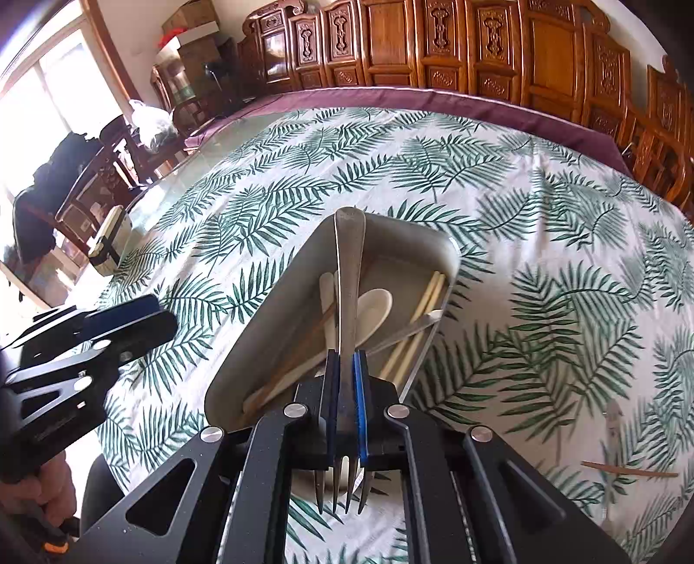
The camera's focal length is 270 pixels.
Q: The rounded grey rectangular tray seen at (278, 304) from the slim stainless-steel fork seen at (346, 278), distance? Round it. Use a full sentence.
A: The distance separating the rounded grey rectangular tray seen at (278, 304) and the slim stainless-steel fork seen at (346, 278) is roughly 8 cm.
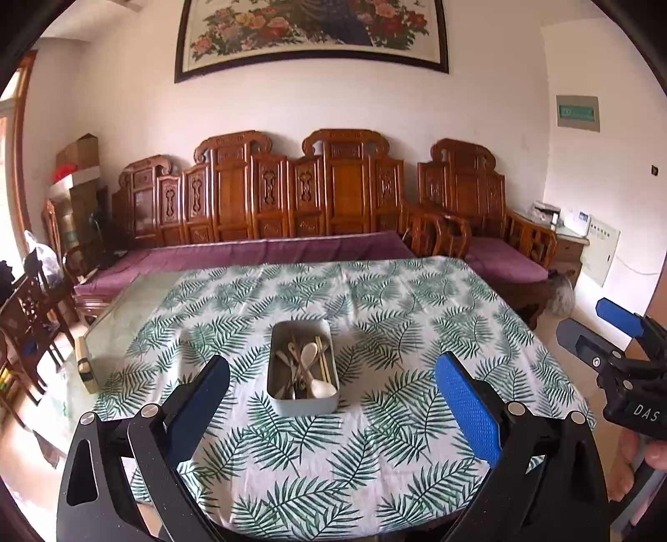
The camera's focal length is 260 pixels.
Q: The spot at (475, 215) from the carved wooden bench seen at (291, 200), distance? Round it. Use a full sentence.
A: The distance separating the spot at (475, 215) and the carved wooden bench seen at (291, 200) is roughly 120 cm.
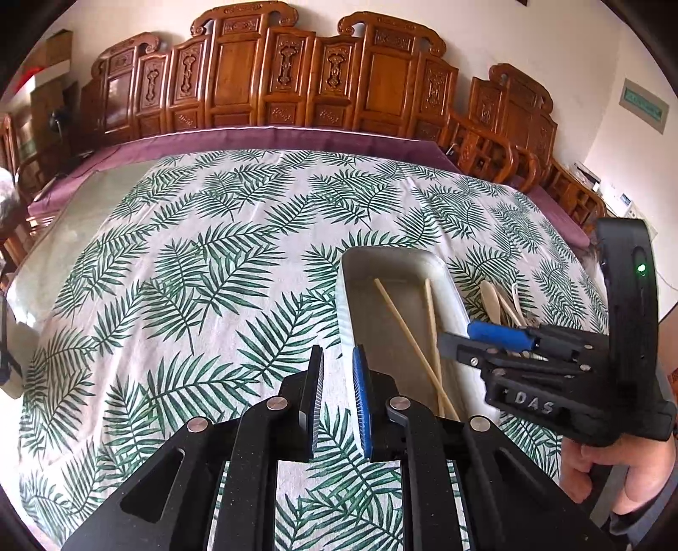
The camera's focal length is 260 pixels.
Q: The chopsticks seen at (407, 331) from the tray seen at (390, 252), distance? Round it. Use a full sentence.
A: The distance separating the chopsticks seen at (407, 331) and the tray seen at (390, 252) is roughly 9 cm.
